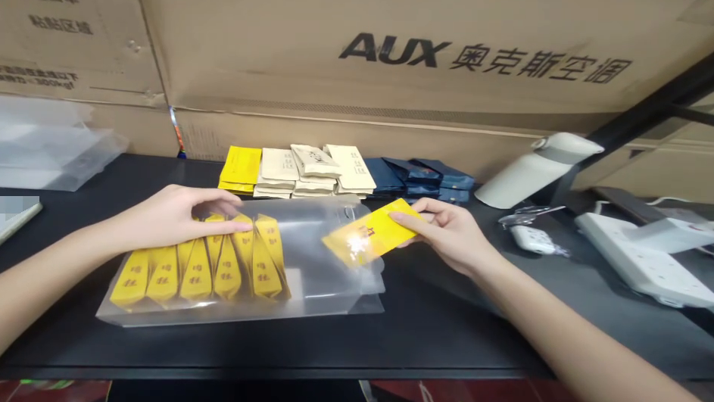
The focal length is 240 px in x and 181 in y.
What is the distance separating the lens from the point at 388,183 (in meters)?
0.413

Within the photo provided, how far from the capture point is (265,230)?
0.798ft

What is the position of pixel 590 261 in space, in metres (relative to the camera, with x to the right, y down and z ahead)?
(0.343, 0.122, 0.488)

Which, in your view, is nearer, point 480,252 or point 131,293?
point 131,293

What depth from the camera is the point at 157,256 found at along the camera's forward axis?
18.3 cm

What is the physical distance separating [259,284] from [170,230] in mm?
106

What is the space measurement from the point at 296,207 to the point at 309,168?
0.287 ft

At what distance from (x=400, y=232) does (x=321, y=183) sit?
0.132 m

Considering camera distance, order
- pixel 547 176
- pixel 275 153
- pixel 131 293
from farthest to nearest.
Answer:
pixel 547 176, pixel 275 153, pixel 131 293

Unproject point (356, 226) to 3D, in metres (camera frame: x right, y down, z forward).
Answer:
(-0.002, 0.040, 0.289)

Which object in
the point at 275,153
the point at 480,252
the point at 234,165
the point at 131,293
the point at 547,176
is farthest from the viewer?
the point at 547,176

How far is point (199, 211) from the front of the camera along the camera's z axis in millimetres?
238

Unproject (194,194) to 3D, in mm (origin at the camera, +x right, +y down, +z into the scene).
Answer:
(-158, -9, 203)

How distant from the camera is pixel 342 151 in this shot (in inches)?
16.19

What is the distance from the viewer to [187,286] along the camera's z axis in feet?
0.565

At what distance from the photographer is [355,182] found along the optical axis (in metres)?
0.370

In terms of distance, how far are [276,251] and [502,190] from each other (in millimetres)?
434

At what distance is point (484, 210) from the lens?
21.66 inches

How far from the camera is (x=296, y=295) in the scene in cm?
25.2

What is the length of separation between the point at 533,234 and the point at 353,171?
0.997ft

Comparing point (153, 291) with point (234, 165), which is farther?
point (234, 165)

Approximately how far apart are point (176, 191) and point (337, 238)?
0.608ft
